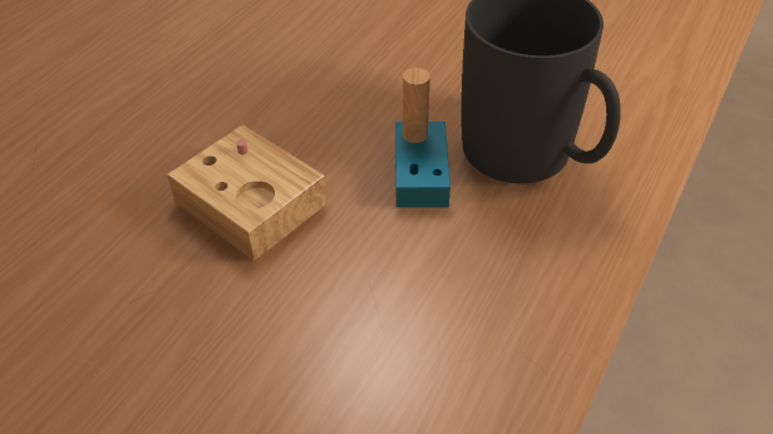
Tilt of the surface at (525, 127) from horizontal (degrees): 88
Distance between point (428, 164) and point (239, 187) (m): 0.145
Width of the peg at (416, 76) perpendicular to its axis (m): 0.021
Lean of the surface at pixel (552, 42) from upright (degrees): 1
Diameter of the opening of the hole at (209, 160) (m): 0.011
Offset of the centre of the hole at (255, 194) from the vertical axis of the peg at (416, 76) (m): 0.142
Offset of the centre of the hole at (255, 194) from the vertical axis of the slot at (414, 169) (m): 0.123
